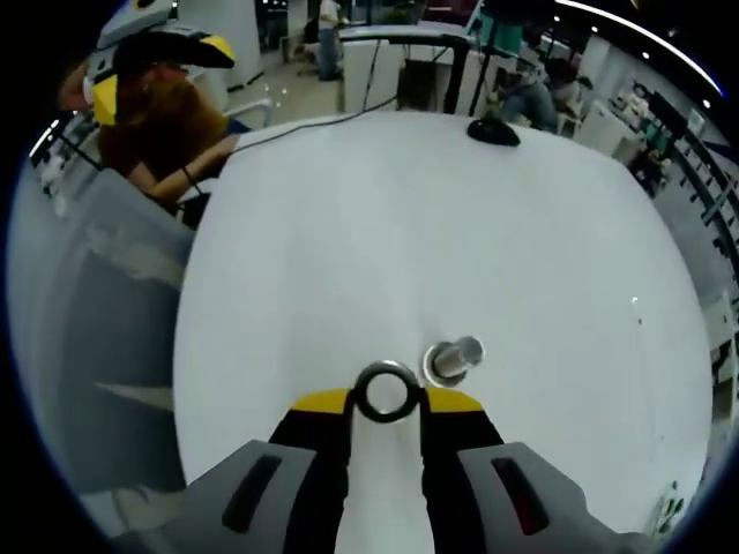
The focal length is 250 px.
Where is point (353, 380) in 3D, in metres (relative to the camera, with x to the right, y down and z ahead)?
(-0.019, 0.077, 0.178)

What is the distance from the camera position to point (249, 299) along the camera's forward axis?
0.208 metres

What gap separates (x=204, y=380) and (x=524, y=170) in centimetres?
50.5

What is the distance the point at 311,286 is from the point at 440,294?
0.116 metres

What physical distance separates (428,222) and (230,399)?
0.260 metres

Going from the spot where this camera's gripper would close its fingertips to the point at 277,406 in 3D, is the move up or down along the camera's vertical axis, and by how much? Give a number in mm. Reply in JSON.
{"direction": "down", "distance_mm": 38}

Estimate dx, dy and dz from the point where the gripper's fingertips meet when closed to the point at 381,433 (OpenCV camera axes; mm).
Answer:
(-1, 53, 33)

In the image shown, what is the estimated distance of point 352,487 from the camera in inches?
5.36

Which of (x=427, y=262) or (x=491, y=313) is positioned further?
(x=427, y=262)

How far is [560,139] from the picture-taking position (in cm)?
42.5

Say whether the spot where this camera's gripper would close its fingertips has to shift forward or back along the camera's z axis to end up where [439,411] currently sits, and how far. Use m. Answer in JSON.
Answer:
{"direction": "back", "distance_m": 0.047}

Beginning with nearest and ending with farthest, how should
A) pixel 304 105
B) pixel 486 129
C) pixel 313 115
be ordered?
1. pixel 486 129
2. pixel 313 115
3. pixel 304 105

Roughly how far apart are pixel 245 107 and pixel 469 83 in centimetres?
158.6

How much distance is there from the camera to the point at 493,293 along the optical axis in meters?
0.215

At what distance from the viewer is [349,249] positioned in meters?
0.235

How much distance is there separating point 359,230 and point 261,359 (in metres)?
0.155

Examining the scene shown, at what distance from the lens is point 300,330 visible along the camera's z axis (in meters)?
0.196

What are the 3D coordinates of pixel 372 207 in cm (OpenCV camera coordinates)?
(-0.6, -8.1, 26.2)

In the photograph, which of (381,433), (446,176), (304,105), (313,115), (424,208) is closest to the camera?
(381,433)

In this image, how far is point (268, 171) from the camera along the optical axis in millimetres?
298

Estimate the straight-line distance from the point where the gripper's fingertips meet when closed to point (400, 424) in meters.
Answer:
0.061

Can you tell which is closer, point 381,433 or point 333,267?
point 381,433

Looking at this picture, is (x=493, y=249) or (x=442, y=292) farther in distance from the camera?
(x=493, y=249)

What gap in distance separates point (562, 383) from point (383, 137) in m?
0.400

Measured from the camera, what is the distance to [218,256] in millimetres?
230

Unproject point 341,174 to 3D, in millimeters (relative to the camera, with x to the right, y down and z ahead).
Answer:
(-47, -135, 289)

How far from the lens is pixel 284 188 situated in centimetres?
27.8
